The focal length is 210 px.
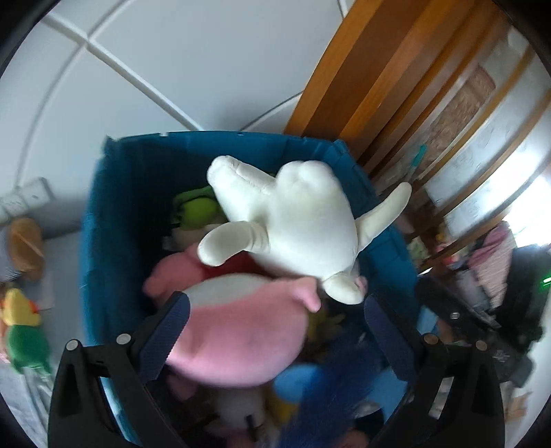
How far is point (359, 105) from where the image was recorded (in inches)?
15.79

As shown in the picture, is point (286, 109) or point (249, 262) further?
point (286, 109)

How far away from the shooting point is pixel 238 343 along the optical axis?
14.2cm

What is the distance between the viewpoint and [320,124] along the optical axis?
417mm

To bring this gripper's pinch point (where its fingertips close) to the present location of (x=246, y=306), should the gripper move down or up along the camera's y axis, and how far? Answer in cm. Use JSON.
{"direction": "down", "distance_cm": 2.4}

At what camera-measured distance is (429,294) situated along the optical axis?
121mm

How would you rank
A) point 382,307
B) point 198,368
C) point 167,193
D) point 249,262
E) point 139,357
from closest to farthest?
point 139,357
point 382,307
point 198,368
point 249,262
point 167,193

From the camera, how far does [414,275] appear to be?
0.871 feet

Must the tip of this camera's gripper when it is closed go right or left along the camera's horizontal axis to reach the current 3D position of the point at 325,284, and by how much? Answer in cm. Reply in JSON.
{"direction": "right", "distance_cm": 5.1}

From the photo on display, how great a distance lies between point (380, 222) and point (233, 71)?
375mm

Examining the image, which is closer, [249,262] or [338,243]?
[338,243]

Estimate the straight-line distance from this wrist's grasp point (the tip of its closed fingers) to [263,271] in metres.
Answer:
0.095

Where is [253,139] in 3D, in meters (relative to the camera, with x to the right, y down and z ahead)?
(-0.033, -0.145, 0.305)

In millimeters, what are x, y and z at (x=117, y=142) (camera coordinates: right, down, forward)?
(-196, -113, 194)

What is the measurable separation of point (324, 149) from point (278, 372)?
376 mm

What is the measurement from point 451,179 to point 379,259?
3.309ft

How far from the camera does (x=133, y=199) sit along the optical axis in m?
0.236

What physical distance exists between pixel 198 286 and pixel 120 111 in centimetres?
36.7

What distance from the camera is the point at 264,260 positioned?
213mm

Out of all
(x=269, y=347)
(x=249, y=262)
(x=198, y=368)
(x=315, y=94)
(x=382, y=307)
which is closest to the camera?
(x=382, y=307)

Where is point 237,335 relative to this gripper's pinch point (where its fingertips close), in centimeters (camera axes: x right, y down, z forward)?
(-2.7, 4.2, 1.4)

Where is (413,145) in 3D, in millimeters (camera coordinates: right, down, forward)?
(513, -323, 616)

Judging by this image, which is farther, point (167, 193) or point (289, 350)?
point (167, 193)

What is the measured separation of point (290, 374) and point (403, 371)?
0.141 m

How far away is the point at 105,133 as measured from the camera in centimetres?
28.3

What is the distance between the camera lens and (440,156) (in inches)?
32.18

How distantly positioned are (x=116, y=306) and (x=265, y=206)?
16.3 cm
